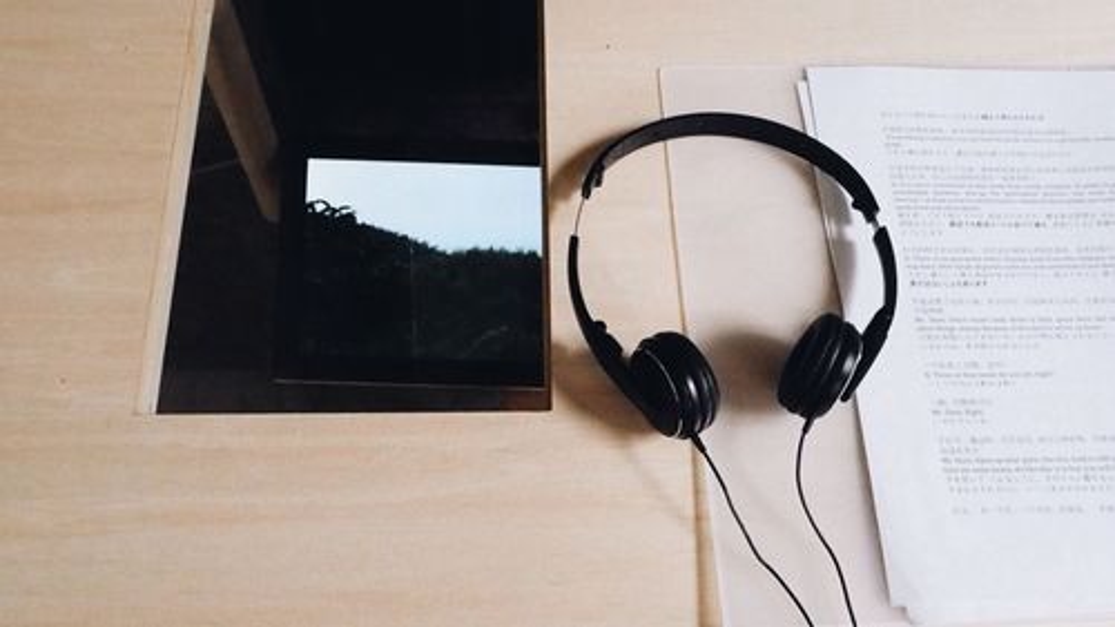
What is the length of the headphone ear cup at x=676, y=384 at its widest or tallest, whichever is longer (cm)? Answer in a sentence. That's around 5.3 centimetres.
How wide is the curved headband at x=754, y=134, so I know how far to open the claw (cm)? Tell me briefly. 17.8 centimetres wide.
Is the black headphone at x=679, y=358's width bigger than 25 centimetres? No
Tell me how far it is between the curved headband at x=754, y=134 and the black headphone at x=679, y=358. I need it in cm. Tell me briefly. ~16.9 centimetres
